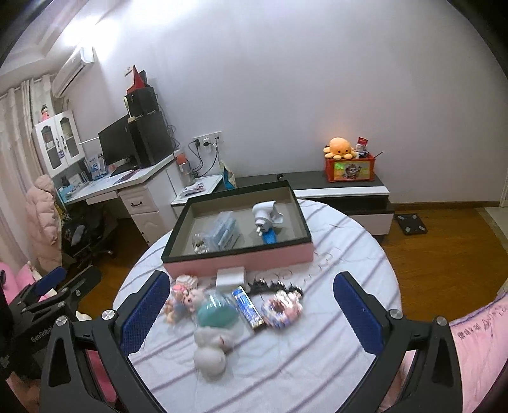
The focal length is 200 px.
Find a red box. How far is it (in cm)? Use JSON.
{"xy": [348, 158], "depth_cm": 106.3}
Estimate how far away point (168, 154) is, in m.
1.357
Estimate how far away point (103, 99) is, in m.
1.257
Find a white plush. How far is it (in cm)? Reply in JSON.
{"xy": [211, 352], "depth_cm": 19.7}
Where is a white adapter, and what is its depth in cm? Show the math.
Position in the image: (230, 276)
Opposite edges: (215, 282), (246, 277)
Size in pixels = √((246 - 215)² + (282 - 277)²) = 31 px
Real size ≈ 5.4 cm
Depth = focal length × real size / size in pixels = 200 × 5.4 / 31 = 34.8 cm
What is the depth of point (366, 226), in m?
1.123
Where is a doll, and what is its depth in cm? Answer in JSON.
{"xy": [180, 299], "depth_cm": 28.0}
